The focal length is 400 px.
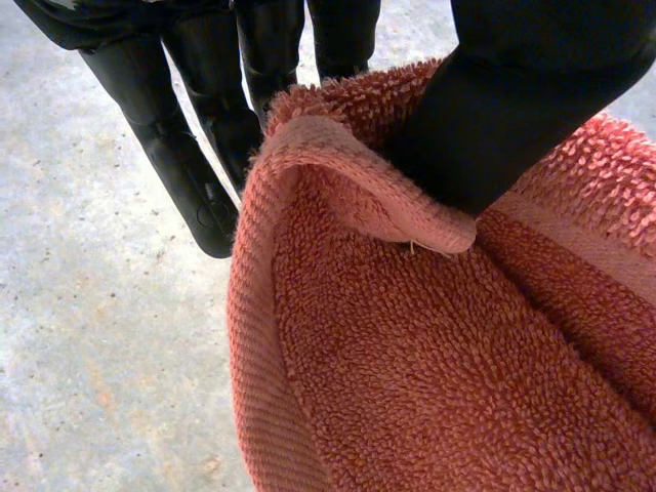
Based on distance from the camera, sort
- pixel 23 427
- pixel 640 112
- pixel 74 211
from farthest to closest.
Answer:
pixel 640 112 → pixel 74 211 → pixel 23 427

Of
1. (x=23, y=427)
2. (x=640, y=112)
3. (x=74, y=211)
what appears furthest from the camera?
(x=640, y=112)

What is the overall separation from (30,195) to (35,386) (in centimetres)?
35.3

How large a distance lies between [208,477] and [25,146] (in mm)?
710

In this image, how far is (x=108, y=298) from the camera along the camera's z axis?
0.700 metres

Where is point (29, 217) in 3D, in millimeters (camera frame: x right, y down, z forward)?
(-551, -58, 733)

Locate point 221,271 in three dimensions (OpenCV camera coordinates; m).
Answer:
(-0.197, 0.040, 0.741)

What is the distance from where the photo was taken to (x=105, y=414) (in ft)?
2.090

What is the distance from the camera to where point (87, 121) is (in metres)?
0.819

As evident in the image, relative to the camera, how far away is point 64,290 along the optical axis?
695mm

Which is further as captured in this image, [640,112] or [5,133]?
[640,112]

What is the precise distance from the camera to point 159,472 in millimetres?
618

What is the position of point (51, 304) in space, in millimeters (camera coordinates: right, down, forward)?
(-476, 95, 685)

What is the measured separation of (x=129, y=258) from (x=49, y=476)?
35.3 centimetres

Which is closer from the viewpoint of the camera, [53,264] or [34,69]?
[53,264]

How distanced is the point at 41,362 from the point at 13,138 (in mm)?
450

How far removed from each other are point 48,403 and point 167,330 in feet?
0.672

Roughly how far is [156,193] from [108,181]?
0.314 feet

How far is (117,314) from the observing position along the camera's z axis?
69.2 centimetres

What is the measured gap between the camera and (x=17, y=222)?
72.7 centimetres

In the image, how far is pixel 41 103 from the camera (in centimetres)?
82.1

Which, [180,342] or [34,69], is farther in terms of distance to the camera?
[34,69]

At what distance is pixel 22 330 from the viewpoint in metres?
0.665
